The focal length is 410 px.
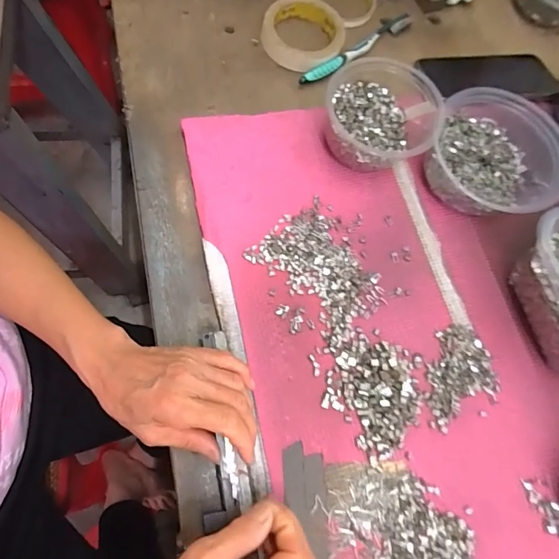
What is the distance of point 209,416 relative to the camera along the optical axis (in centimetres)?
28.8

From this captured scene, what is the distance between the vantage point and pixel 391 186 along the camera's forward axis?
0.46 m

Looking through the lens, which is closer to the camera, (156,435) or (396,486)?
(156,435)

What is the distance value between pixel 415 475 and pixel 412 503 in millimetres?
21

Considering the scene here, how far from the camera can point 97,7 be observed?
110.0cm

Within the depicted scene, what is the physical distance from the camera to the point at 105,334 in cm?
32.6

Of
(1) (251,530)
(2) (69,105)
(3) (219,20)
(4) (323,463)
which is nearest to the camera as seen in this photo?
(1) (251,530)

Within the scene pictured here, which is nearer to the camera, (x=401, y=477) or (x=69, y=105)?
(x=401, y=477)

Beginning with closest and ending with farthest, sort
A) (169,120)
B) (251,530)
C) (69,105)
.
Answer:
(251,530), (169,120), (69,105)

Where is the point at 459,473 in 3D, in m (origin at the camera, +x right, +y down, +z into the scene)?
(0.149, 0.166, 0.393)

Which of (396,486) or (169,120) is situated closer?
(396,486)

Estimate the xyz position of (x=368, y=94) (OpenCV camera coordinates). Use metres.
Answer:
(0.087, -0.195, 0.440)

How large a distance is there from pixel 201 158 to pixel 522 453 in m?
0.40

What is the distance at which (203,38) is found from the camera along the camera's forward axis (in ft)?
1.54

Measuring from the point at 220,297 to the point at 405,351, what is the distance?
180 millimetres

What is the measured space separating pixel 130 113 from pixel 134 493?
26.36 inches

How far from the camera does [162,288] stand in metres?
0.38

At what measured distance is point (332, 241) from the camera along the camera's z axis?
422 mm

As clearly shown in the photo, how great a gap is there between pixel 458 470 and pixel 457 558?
6.5cm

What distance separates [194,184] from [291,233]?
0.363 ft

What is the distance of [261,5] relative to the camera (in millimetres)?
505

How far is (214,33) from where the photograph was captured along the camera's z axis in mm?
476

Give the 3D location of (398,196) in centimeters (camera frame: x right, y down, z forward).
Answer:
(12.0, -9.1, 46.1)
